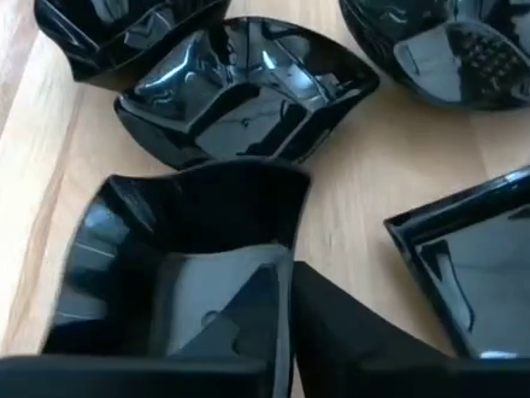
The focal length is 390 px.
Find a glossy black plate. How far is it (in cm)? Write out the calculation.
Pixel: (252, 92)
Endpoints: (170, 164), (318, 34)
Span in the image = √((318 - 170)² + (164 - 34)²) = 197 px
Actual span ≈ 8.1 cm
Depth = focal length × actual span / span in the image = 390 × 8.1 / 197 = 16.0 cm
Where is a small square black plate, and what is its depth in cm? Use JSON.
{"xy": [511, 246], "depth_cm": 12.6}
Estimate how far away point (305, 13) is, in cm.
20.2
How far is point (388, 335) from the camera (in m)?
0.065
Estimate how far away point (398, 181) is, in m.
0.152
